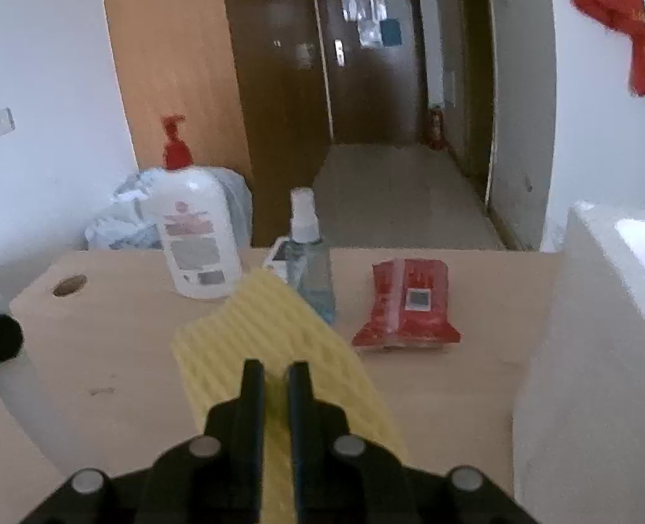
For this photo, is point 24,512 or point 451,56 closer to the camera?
Point 24,512
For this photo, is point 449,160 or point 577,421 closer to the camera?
Point 577,421
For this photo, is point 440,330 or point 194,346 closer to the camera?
Point 194,346
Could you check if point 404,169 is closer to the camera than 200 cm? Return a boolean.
False
